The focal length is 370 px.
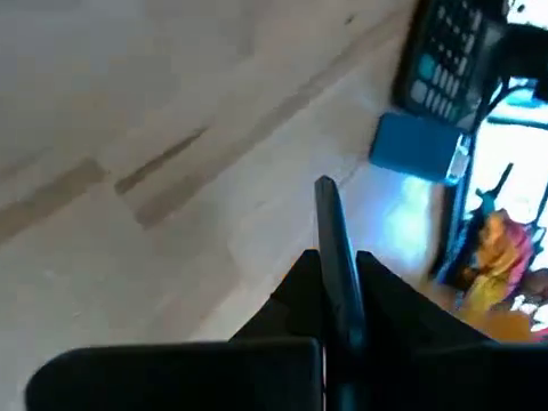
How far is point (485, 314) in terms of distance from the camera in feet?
3.732

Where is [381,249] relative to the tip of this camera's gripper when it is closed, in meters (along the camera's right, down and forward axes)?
(0.104, 0.032, 0.310)

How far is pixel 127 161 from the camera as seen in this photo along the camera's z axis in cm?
15.4

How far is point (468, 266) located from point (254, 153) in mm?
1167

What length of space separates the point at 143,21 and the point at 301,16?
9.5cm

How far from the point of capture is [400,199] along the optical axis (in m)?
0.413

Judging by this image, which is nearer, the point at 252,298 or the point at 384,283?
the point at 384,283

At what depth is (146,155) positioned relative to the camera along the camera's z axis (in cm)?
15.9

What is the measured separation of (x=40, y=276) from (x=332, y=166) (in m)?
0.193

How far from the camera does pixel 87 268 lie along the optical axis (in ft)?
0.511

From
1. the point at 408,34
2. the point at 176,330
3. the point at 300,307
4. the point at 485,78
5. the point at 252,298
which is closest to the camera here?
the point at 300,307

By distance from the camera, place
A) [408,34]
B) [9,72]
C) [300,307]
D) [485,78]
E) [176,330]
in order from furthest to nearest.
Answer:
[485,78], [408,34], [176,330], [9,72], [300,307]

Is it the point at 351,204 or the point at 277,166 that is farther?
the point at 351,204

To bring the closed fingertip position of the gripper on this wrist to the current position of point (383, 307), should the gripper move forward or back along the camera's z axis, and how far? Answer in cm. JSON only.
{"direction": "back", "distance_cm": 3.9}

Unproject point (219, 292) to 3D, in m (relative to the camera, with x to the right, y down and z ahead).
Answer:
(-0.031, 0.052, 0.222)

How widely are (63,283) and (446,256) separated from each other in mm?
644

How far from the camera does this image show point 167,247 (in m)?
0.183

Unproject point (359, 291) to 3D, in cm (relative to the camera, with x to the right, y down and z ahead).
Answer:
(1.8, 1.8, 7.8)

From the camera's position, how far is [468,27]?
337 mm

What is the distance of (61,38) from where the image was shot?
0.408ft

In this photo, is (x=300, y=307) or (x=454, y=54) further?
(x=454, y=54)

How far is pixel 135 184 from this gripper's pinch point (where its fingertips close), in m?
0.099

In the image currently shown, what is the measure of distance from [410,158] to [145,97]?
221mm

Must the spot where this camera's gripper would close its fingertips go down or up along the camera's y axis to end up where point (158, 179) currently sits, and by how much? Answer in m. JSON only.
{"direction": "up", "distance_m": 0.030}

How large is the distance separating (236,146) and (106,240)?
0.077 meters

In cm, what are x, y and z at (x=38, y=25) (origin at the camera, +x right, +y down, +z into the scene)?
(-7.1, -5.5, 11.9)

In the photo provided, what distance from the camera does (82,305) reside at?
16.0 cm
